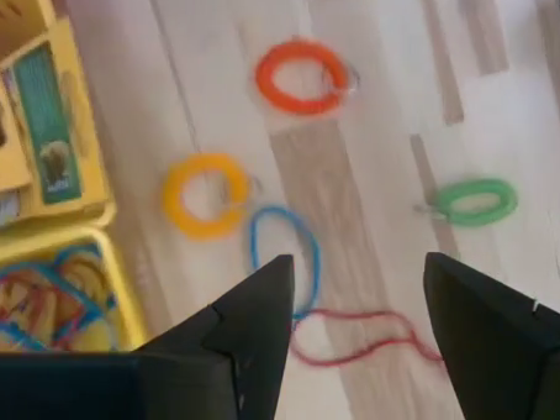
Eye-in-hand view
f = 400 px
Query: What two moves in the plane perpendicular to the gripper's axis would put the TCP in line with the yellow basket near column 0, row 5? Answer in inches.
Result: The sideways and vertical offset from the gripper's axis to the yellow basket near column 0, row 5 is 6.1 in to the left and 3.0 in up.
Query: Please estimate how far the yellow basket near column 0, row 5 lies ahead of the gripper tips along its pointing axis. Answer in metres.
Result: In the pointing direction, the distance still to close between the jaws and the yellow basket near column 0, row 5 is 0.096 m.
